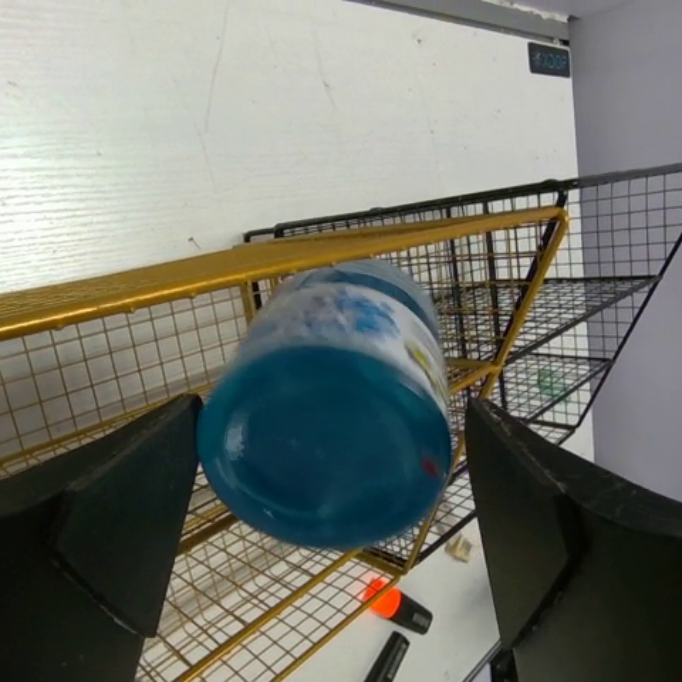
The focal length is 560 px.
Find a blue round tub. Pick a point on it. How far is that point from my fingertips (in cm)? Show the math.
Where the fingertips would meet: pixel (331, 409), depth ≈ 14.9 cm
Blue round tub: pixel (328, 426), depth ≈ 12.6 cm
Forward = object depth − fingertip depth = 12.6 − 14.9 = -2.3 cm
Right of the fingertips ≈ 0.0 cm
Down from the fingertips ≈ 0.1 cm
Total distance = √(forward² + right² + down²) = √((-2.3)² + 0.0² + 0.1²) = 2.3 cm
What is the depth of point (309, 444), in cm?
12.8
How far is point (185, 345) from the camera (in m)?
0.37
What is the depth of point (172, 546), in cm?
12.7
